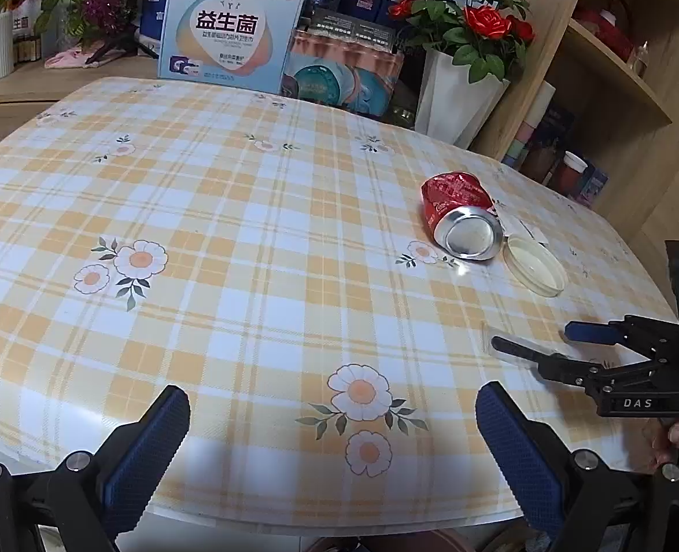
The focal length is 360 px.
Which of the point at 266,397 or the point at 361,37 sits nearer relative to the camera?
the point at 266,397

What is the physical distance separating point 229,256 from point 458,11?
54.9 cm

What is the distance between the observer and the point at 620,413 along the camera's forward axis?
16.7 centimetres

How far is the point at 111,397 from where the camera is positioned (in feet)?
0.499

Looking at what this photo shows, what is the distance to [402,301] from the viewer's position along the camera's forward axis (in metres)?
0.272

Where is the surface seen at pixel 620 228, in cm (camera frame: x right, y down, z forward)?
(76.8, -13.5, 74.4)

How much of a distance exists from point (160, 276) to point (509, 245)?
0.368 meters

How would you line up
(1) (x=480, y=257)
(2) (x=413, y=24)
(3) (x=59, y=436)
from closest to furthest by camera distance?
1. (3) (x=59, y=436)
2. (1) (x=480, y=257)
3. (2) (x=413, y=24)

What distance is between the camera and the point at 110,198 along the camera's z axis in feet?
0.848

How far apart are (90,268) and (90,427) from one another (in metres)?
0.115

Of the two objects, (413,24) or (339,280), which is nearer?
(339,280)

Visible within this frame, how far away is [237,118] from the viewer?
0.439 metres

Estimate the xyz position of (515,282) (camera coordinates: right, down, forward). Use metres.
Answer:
(0.187, 0.006, 0.346)

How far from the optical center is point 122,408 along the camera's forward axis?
5.93 inches

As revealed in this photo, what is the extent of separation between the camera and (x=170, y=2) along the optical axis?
1.593 feet

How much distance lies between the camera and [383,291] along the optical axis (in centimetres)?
27.4

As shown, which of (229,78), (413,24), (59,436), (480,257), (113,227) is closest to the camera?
(59,436)

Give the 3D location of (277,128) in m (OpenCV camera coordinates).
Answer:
(-0.081, -0.198, 0.443)

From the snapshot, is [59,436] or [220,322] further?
[220,322]

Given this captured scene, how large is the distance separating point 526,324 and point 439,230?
0.122 m

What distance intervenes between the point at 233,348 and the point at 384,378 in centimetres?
9.4

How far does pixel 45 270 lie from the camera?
188 mm

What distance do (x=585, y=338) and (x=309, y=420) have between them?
0.268 meters
